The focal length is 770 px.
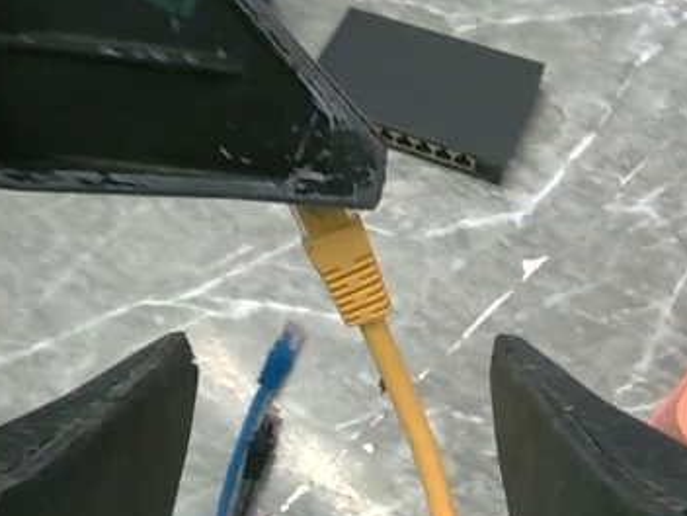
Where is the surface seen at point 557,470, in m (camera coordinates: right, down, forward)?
(0.028, 0.028, 0.099)

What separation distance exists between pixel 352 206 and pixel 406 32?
46.2 centimetres

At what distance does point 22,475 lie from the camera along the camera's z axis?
8.2 cm

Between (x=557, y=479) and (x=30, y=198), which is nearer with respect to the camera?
(x=557, y=479)

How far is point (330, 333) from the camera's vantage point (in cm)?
48.6

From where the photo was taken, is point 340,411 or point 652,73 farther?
point 652,73

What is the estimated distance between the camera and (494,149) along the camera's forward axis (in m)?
0.524

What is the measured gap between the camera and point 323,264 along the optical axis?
0.162 metres

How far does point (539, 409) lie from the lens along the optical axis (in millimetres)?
109

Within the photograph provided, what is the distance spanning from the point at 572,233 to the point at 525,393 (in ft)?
1.370

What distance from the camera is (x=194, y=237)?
0.526m

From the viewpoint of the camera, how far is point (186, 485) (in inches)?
17.40

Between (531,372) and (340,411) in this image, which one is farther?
(340,411)

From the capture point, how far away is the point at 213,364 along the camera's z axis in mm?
478

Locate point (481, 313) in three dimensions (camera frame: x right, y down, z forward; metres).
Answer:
(0.088, 0.035, 0.488)

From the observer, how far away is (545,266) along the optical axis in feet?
1.648

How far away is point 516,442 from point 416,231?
398 millimetres

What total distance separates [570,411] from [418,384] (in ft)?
1.211

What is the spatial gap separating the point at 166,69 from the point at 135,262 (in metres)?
0.395

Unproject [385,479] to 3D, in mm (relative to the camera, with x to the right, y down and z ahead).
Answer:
(24, 126, 438)

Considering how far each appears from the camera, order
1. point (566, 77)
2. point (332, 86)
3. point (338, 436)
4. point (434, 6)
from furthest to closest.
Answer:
1. point (434, 6)
2. point (566, 77)
3. point (338, 436)
4. point (332, 86)

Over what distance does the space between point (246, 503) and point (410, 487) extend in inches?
3.63

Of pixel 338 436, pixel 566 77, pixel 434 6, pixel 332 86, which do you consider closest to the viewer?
pixel 332 86
